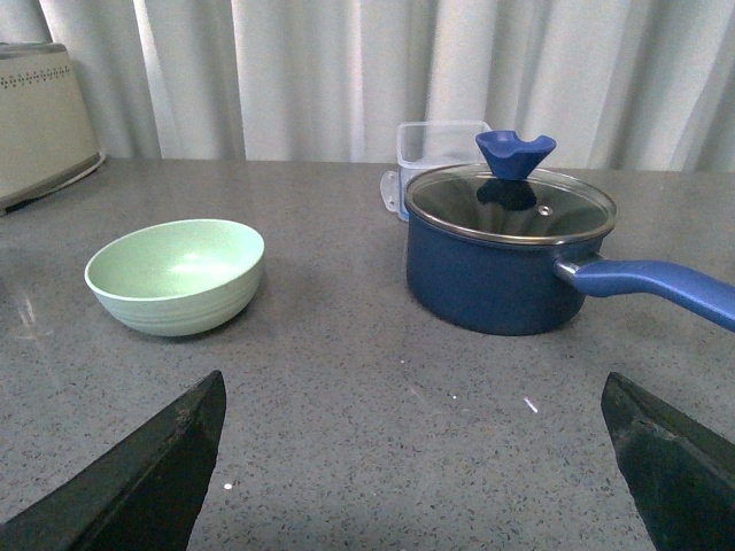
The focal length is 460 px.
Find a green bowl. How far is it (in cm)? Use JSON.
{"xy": [176, 277], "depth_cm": 42.0}
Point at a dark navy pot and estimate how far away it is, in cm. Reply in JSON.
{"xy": [511, 258], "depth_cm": 32.4}
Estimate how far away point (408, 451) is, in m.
0.27
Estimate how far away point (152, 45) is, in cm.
69.8
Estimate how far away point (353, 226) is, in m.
0.55
